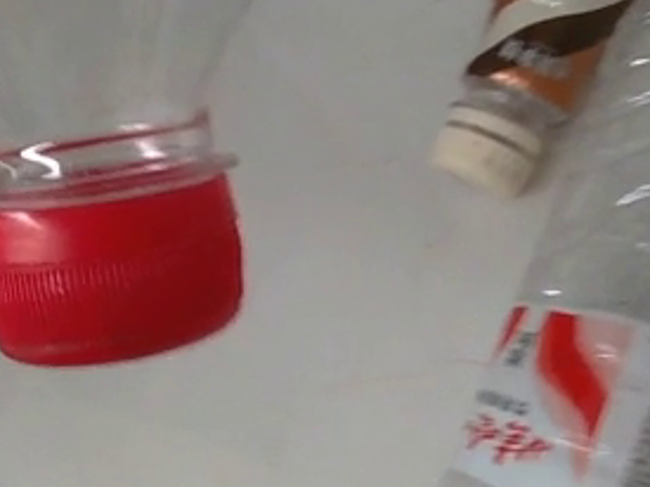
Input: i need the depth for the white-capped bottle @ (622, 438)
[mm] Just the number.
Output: 209
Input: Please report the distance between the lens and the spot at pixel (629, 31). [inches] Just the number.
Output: 10.1
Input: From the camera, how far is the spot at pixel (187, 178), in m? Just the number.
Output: 0.100
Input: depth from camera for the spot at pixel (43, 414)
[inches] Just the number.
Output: 16.0
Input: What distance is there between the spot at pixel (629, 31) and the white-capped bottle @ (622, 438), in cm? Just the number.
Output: 10.9
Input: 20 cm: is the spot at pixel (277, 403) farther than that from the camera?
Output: yes
